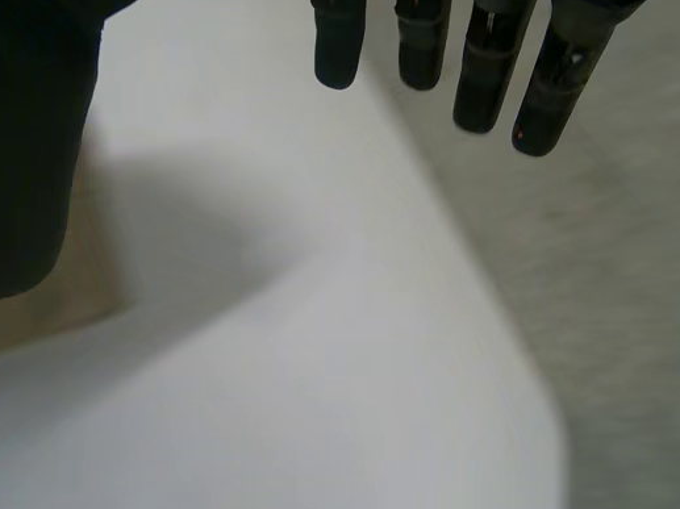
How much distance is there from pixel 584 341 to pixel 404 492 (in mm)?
380

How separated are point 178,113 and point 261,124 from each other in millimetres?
72

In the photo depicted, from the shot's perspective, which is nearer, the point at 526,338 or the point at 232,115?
the point at 232,115

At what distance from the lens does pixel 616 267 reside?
568 millimetres

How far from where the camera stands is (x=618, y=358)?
59.5 cm

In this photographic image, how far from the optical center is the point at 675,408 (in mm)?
586

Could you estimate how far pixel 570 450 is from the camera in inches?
25.52

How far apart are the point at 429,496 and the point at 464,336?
189mm

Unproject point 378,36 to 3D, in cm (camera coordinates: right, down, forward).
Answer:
(4.2, -24.5, 58.9)

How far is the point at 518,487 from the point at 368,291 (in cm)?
24.5

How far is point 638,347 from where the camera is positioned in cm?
58.3

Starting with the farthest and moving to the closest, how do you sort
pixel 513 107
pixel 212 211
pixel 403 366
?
pixel 513 107, pixel 403 366, pixel 212 211

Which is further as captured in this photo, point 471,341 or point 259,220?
point 471,341

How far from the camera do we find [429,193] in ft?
1.963

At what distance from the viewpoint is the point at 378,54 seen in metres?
0.595

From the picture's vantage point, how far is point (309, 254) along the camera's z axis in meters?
0.324

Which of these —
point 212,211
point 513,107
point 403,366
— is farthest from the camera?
point 513,107

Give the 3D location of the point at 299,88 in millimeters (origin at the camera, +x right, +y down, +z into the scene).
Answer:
(-33, -134, 422)

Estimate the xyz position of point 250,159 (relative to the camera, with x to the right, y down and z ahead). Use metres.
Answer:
(-0.055, -0.058, 0.316)

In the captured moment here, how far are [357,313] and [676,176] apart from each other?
386 millimetres

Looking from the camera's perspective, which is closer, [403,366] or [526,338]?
[403,366]

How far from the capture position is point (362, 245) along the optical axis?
1.288 feet

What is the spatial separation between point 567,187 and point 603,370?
219 mm
